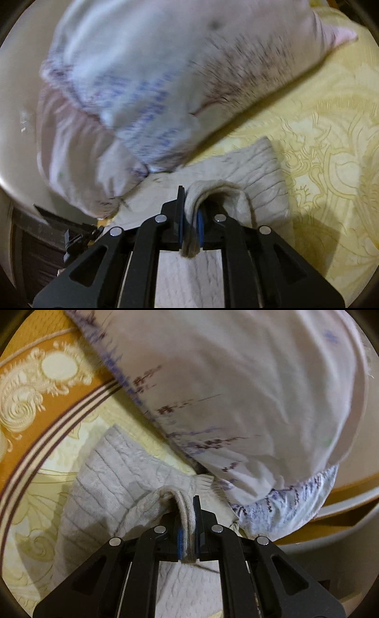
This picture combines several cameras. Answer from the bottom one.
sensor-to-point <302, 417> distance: 9.5 cm
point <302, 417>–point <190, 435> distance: 11.6 cm
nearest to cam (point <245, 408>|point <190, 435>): point <245, 408>
